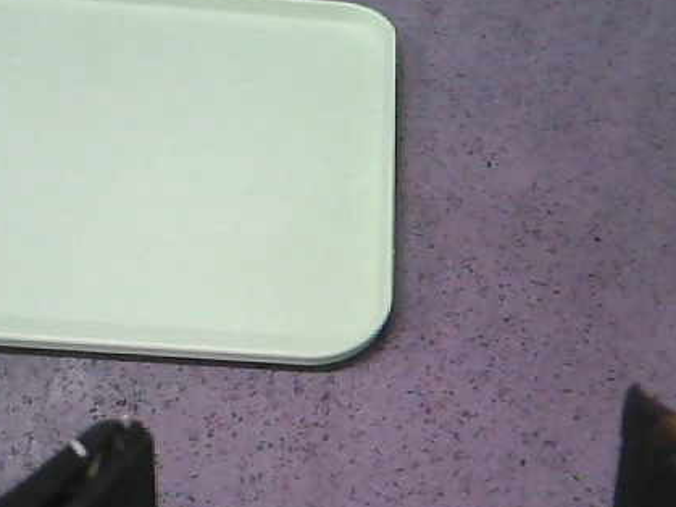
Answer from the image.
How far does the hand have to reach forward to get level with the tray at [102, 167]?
282 millimetres forward.

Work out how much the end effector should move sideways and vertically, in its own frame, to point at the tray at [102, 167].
The gripper should go 134 millimetres to the left and 26 millimetres down.

